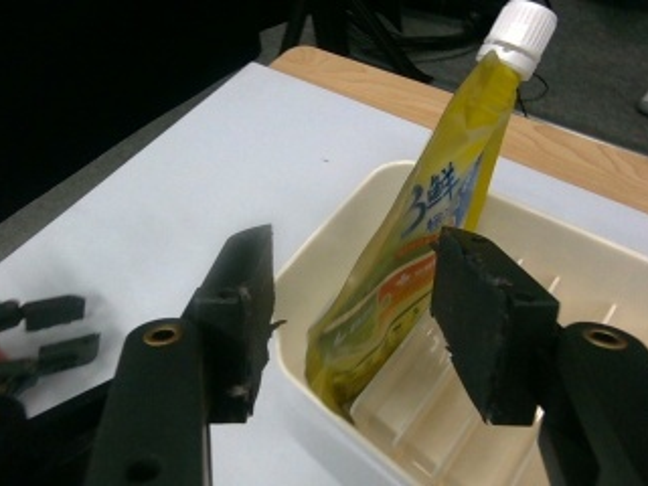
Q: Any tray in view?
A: yes
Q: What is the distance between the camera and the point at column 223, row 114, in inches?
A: 19.0
